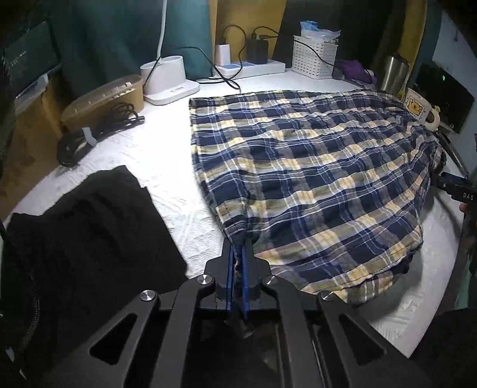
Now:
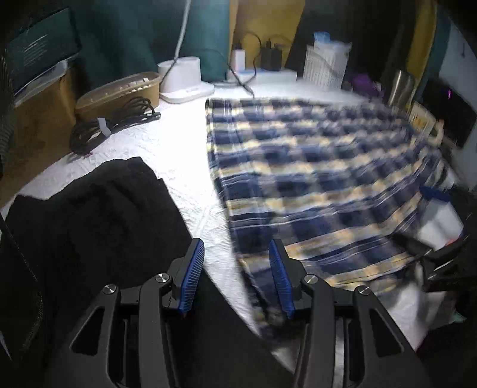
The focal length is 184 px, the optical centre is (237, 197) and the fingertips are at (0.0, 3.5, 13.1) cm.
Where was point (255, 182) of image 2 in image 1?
[241, 181]
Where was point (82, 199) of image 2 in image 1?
[71, 213]
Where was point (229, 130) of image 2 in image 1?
[213, 129]
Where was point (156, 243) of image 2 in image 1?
[142, 255]
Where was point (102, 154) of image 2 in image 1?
[89, 165]
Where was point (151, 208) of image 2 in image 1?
[135, 219]
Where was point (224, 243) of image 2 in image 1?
[209, 250]
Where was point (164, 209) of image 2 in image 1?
[148, 219]
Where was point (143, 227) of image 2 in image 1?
[128, 240]
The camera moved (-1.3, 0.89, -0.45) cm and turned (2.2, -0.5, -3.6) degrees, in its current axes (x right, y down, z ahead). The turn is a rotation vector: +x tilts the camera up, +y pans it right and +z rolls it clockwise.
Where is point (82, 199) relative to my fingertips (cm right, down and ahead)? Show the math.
In image 1: (71, 213)
Lens distortion: too large to triangulate
Depth by eye ≈ 12.5 cm
Right of the camera ≈ -14.4 cm
Down from the camera ≈ 0.2 cm
From the fingertips = (right, down, depth) - fingertips = (-14.4, 0.2, 12.5) - (0.0, 3.5, 13.1) = (-14.4, -3.3, -0.6) cm
Is that point where the fingertips would close? no
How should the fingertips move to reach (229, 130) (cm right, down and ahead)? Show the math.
In image 1: (213, 129)
Lens distortion: too large to triangulate
Depth by eye ≈ 22.3 cm
Right of the camera ≈ -1.0 cm
Down from the camera ≈ -8.6 cm
From the fingertips = (right, down, depth) - fingertips = (-1.0, -8.6, 22.3) - (0.0, 3.5, 13.1) = (-1.0, -12.1, 9.2) cm
Is that point where the fingertips would close? no
